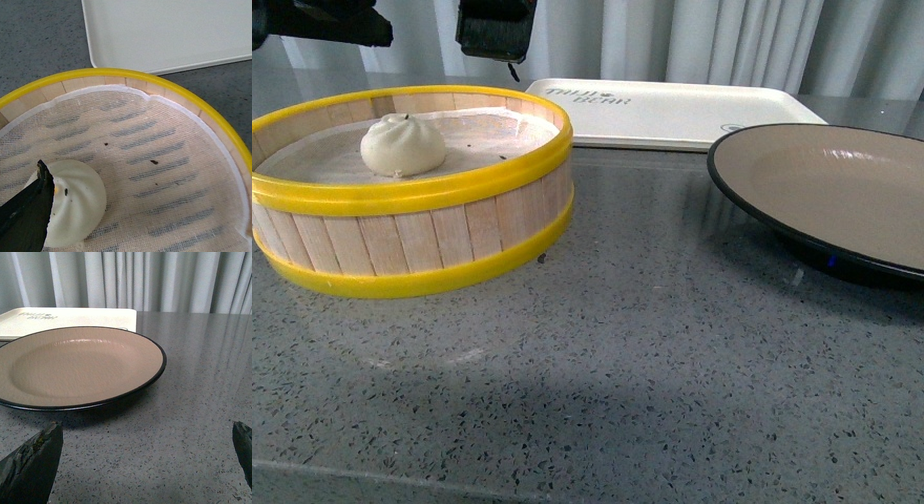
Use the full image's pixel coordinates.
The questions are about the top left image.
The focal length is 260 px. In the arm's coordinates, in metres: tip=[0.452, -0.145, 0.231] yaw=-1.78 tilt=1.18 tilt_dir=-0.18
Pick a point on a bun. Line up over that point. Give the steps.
Bun: pixel (75, 205)
Going straight down, the gripper lands at: (152, 240)
Error right in the picture ≈ -0.046 m
Error up in the picture ≈ 0.012 m
Picture right, in the arm's axes = (cos(yaw), sin(yaw)) = (cos(-1.78), sin(-1.78)) = (-0.208, -0.978)
Picture up, in the arm's axes = (-sin(yaw), cos(yaw)) = (0.978, -0.208)
Move = error right × picture right + error up × picture up = -0.046 × (-0.208, -0.978) + 0.012 × (0.978, -0.208) = (0.021, 0.042) m
Target = tip + move = (0.452, -0.145) + (0.021, 0.042) = (0.473, -0.103) m
Length of the move = √(0.021² + 0.042²) = 0.047 m
Lined up already (within 0.02 m)? 0.047 ≥ 0.02, so no
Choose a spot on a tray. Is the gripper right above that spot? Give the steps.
Tray: pixel (198, 22)
Going straight down, the gripper lands at: (152, 240)
Error right in the picture ≈ 0.067 m
Error up in the picture ≈ 0.259 m
Picture right, in the arm's axes = (cos(yaw), sin(yaw)) = (cos(-1.78), sin(-1.78)) = (-0.208, -0.978)
Picture up, in the arm's axes = (-sin(yaw), cos(yaw)) = (0.978, -0.208)
Move = error right × picture right + error up × picture up = 0.067 × (-0.208, -0.978) + 0.259 × (0.978, -0.208) = (0.239, -0.119) m
Target = tip + move = (0.452, -0.145) + (0.239, -0.119) = (0.691, -0.264) m
Length of the move = √(0.239² + (-0.119)²) = 0.267 m
Lined up (within 0.02 m)? 0.267 ≥ 0.02, so no
